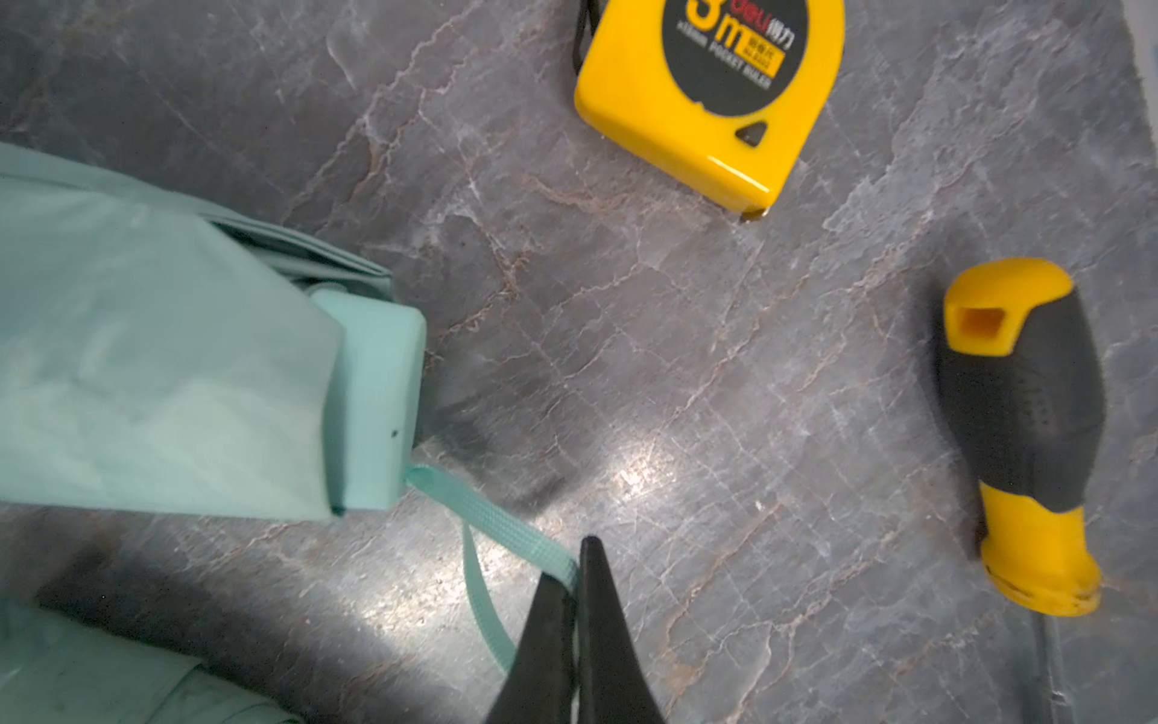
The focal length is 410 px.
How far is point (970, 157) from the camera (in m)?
0.132
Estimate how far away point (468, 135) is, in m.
0.117
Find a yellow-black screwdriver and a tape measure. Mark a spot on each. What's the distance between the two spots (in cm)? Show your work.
Yellow-black screwdriver: pixel (1023, 398), depth: about 11.0 cm
Tape measure: pixel (705, 79), depth: about 9.6 cm
Offset across the image: about 11.7 cm
Depth offset = 11.0 - 9.6 = 1.4 cm
Distance = sqrt(offset across the image^2 + depth offset^2) = sqrt(11.7^2 + 1.4^2) = 11.8 cm
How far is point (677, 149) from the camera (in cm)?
10.1
